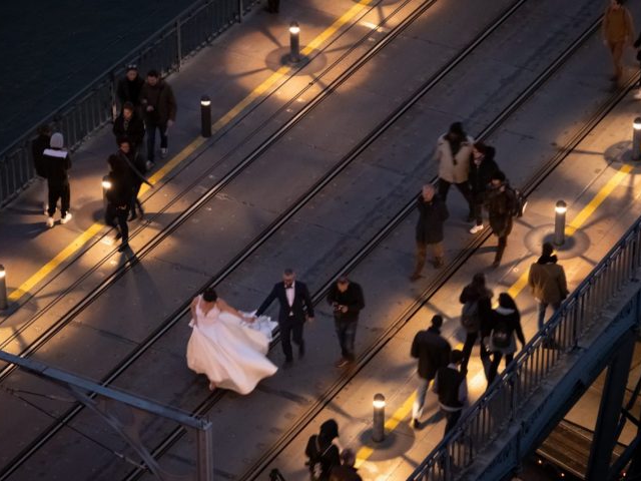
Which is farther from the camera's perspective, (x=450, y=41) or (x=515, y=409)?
(x=450, y=41)

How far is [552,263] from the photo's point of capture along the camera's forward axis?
30.2 meters

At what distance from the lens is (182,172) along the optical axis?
115 feet

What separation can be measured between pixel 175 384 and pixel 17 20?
60.4 feet

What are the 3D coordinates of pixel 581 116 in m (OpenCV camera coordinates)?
(4.32, -2.05, 36.29)

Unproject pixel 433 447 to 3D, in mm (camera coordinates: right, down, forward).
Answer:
(1503, 2760, 29242)

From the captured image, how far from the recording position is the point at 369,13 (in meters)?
39.4

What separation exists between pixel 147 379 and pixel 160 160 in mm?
5725

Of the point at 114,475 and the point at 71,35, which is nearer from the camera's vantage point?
the point at 114,475

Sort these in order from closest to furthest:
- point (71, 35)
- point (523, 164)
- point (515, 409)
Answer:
point (515, 409) < point (523, 164) < point (71, 35)

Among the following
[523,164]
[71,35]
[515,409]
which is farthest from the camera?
[71,35]

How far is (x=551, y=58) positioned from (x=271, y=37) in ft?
16.3

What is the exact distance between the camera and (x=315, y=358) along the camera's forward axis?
102 ft

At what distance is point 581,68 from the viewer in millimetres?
37663

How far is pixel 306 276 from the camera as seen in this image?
3272 cm

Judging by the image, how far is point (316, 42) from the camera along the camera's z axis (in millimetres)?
38595

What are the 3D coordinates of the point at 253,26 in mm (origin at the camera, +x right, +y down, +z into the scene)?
(-1190, -3819, 39163)

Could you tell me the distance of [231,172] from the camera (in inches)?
1382

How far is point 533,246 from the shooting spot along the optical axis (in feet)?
109

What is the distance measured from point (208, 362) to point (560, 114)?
9117 millimetres

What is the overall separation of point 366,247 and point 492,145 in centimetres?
350

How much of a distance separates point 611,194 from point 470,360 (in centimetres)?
494

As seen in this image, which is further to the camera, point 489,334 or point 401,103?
point 401,103
